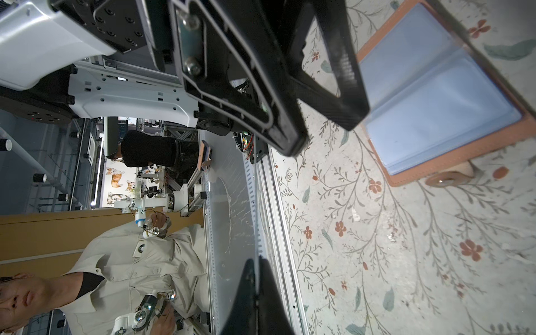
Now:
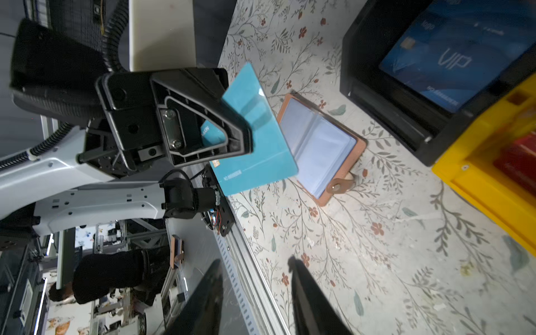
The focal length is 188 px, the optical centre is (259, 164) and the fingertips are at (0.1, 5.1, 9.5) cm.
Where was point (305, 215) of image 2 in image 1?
[361, 185]
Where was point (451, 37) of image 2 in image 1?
out of view
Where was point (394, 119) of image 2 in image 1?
out of view
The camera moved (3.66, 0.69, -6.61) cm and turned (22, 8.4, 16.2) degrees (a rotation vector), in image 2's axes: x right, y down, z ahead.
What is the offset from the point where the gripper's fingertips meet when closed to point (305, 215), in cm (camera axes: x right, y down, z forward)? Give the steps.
Same point in image 1: (361, 185)
Lens distortion: small
With the camera's turn undone = (361, 185) rotated by (-22, -8.4, -16.2) degrees = (347, 232)
Disparity in x = 347 - 305 = 42 px
Pixels from centre = 347 - 259 = 88 px
Depth = (focal length * move right - pixels from centre * move ahead) / disparity = (188 * 3.66 - 88 * (-6.61)) / 42 = (688.08 - (-581.68)) / 42 = 1269.76 / 42 = 30.2 cm
Right of the camera: about 7.4 cm
Down from the camera: about 7.6 cm
Offset = (right, down, depth) - fingertips = (7.4, 7.6, 30.2) - (0.1, 5.1, 9.5) = (7.3, 2.5, 20.7) cm
Between the fingers? no
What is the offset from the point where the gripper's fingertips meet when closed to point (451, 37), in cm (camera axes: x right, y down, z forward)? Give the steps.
Same point in image 1: out of view, so can't triangulate
Depth by eye: about 16.5 cm
Right of the camera: about 16.9 cm
Down from the camera: about -10.4 cm
Offset = (right, down, depth) - fingertips = (16.9, -10.4, 16.5) - (0.1, 5.1, 9.5) = (16.8, -15.5, 7.0) cm
Between the fingers? no
